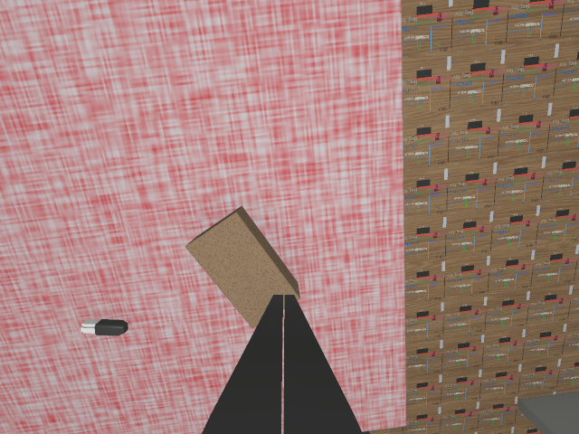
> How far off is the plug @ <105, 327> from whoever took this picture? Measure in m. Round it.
I'd estimate 0.26 m.
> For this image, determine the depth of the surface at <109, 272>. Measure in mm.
About 256 mm.
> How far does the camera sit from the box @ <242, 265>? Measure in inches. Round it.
9 in from the camera.
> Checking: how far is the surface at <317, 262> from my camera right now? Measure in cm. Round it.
Looks like 26 cm.
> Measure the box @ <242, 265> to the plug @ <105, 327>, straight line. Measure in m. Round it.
That's roughly 0.17 m.
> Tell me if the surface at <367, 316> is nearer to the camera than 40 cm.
Yep
